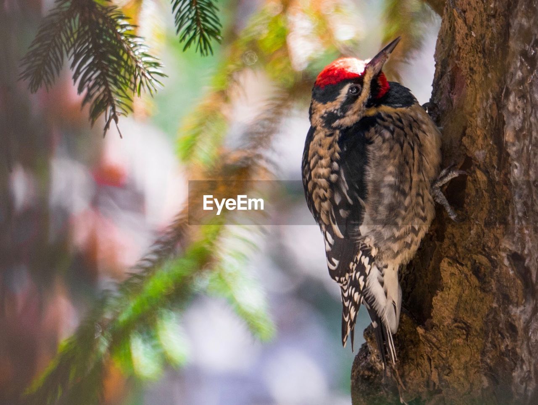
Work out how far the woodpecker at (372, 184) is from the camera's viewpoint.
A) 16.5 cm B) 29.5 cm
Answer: B)
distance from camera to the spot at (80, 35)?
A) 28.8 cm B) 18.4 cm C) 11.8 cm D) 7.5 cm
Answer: A)
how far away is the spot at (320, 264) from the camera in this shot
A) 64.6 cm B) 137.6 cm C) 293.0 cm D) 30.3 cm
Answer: D)
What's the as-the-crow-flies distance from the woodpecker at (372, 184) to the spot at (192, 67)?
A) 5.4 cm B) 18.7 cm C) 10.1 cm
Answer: C)
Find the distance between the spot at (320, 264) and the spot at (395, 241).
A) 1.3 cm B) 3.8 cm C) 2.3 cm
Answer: B)
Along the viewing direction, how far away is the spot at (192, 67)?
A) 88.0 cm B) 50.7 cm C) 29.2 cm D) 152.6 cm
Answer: C)
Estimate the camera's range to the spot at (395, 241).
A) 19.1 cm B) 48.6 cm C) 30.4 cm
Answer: C)
